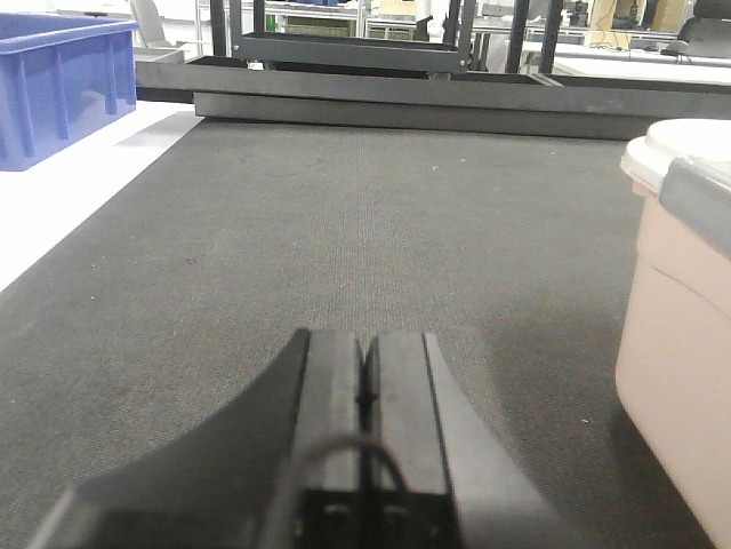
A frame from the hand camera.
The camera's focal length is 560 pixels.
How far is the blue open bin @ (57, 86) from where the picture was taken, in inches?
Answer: 30.0 inches
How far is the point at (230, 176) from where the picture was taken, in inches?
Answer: 27.4 inches
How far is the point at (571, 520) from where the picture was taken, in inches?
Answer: 10.1 inches
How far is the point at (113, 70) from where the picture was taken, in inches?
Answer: 34.9 inches
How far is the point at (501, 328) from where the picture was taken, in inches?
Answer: 15.9 inches
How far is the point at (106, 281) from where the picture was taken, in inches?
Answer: 17.3 inches
